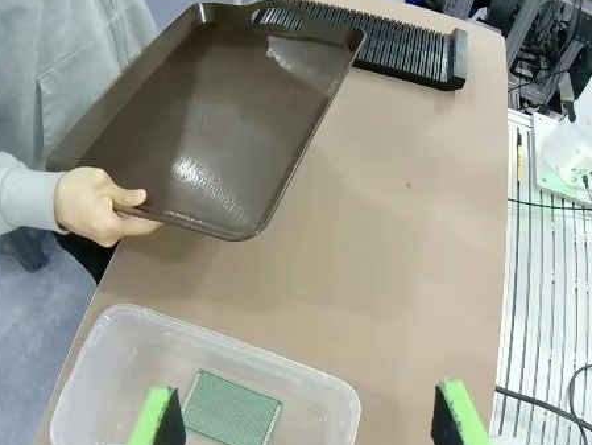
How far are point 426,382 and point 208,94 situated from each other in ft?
1.612

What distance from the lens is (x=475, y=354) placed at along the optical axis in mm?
639

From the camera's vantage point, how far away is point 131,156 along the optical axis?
1.837 feet

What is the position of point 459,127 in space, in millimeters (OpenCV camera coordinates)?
(314, -186, 870)

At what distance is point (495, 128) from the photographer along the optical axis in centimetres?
87.9

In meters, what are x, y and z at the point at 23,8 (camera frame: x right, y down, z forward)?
(-0.328, -0.260, 0.467)

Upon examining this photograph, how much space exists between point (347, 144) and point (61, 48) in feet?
1.613

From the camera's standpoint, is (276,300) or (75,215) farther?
(276,300)

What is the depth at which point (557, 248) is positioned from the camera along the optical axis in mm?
910

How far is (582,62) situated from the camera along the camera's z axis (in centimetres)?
221.8

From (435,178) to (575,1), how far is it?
1429 millimetres

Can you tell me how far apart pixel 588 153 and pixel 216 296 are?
0.864 m

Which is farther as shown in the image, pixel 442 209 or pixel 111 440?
pixel 442 209

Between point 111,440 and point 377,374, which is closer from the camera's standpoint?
point 111,440

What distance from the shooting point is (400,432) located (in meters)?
0.575

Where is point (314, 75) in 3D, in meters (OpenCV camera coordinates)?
(0.024, -0.200, 0.630)

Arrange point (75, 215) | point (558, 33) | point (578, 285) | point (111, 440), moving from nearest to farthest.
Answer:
point (75, 215) < point (111, 440) < point (578, 285) < point (558, 33)

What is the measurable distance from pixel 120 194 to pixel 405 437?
1.520ft

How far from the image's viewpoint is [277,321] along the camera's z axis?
0.646m

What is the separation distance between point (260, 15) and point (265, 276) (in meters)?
0.402

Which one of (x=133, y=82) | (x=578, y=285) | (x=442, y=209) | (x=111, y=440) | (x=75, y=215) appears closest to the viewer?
(x=75, y=215)

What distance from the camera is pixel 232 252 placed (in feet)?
2.283

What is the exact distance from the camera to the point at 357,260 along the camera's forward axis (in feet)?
2.311
